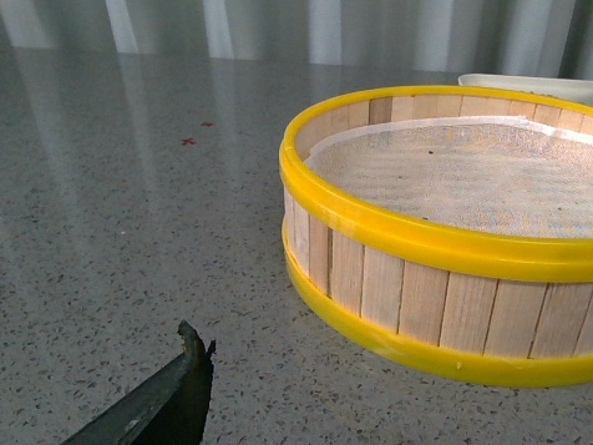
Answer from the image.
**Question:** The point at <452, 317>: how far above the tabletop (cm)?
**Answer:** 3.1 centimetres.

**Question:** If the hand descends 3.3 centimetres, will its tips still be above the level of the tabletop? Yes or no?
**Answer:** Yes.

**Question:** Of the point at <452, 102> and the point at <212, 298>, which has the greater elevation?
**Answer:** The point at <452, 102>.

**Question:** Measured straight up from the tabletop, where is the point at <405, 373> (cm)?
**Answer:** 0.0 centimetres.

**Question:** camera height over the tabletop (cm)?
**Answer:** 14.9 centimetres.

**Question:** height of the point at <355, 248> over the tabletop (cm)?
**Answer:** 4.8 centimetres.

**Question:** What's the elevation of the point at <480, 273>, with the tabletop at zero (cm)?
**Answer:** 5.4 centimetres.

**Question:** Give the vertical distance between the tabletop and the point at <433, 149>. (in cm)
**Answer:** 3.1 centimetres.

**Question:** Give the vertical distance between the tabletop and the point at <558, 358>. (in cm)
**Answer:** 1.6 centimetres.

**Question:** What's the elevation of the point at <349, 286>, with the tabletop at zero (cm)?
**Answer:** 2.9 centimetres.

